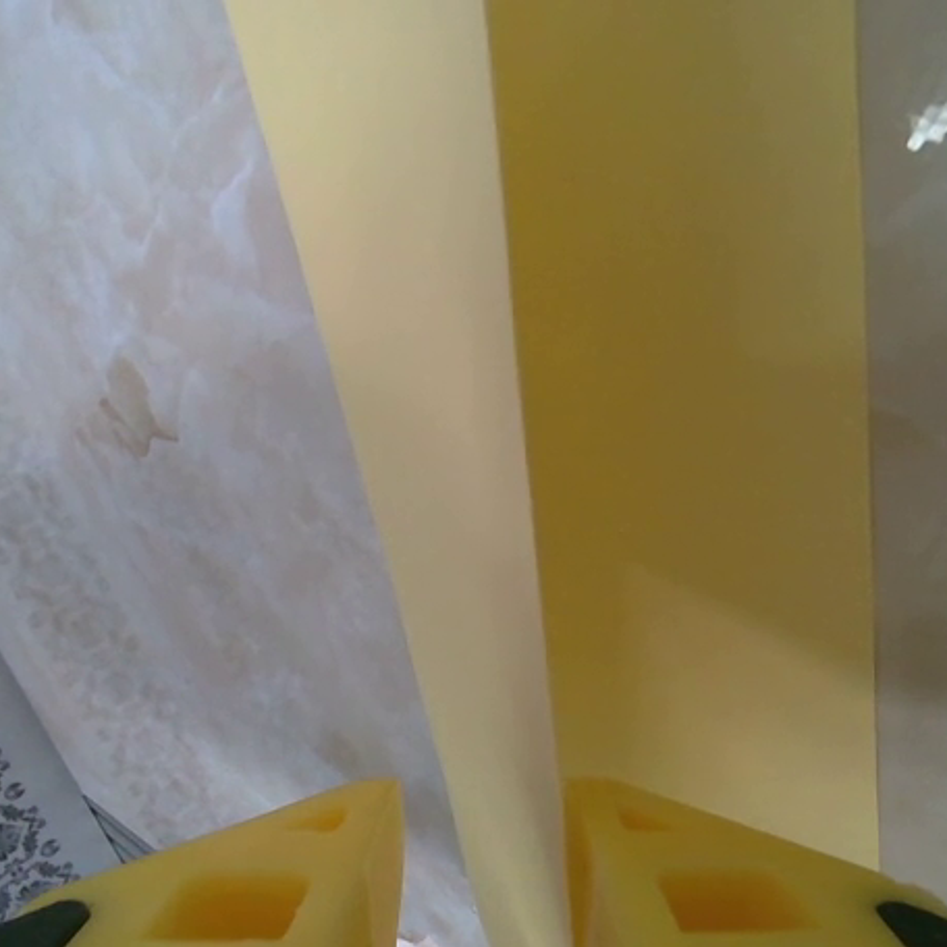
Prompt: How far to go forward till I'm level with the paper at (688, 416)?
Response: It's 0.021 m.

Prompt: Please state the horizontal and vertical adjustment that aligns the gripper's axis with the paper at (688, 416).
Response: It's 0.024 m to the right and 0.041 m up in the gripper's frame.

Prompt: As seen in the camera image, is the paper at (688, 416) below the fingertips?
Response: No.

